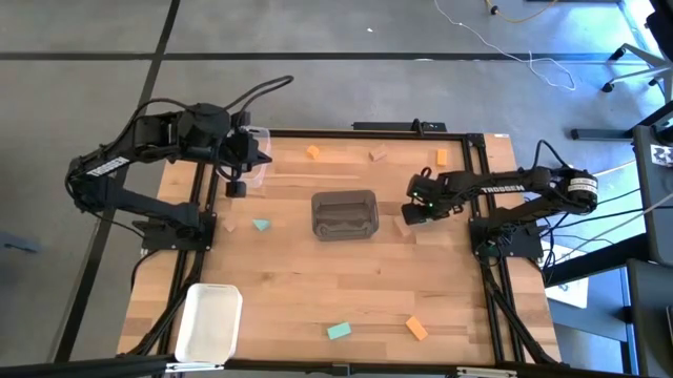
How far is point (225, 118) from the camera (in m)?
0.592
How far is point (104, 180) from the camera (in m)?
0.722
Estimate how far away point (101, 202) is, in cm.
70.1
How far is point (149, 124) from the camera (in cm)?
57.3
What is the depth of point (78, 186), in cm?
64.7
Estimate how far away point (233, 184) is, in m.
0.678
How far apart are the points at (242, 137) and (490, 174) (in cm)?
56.0
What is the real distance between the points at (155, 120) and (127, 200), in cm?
29.0
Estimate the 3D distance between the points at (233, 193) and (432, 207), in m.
0.549
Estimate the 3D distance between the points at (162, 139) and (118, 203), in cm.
27.3
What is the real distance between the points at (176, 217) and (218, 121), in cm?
42.2
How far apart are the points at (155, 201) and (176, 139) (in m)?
0.338
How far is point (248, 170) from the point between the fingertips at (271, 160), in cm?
7.9
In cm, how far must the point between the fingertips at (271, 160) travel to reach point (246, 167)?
8.2
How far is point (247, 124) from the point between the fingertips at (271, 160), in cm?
10.7
